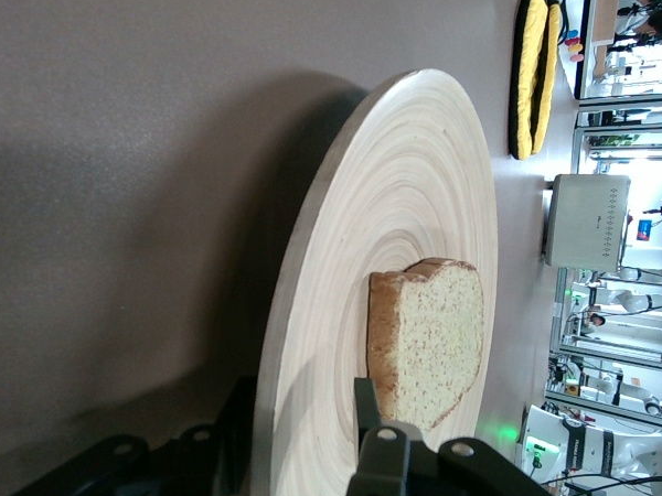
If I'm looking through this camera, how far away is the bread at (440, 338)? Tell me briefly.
About 28.7cm from the camera.
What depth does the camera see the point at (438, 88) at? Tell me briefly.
Maybe 21.8cm.
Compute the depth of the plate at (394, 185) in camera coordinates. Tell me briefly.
23.5cm or so.
